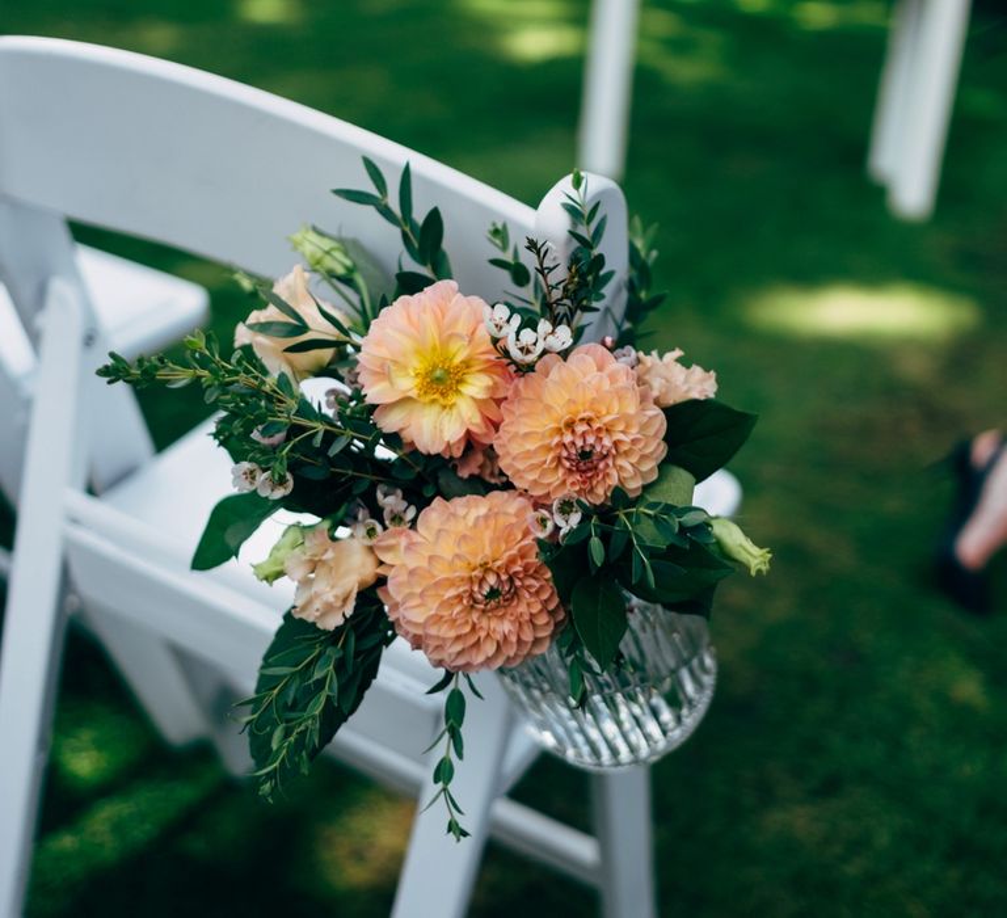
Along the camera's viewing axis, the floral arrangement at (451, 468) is 913 mm out.
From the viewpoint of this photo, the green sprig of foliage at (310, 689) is 921 mm away.
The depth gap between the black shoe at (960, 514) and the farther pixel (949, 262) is 591 mm.
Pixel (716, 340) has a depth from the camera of 2217 mm.
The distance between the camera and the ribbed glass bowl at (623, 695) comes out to 989 mm.
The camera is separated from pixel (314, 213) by 989 mm.
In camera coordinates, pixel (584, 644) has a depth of 882 mm.
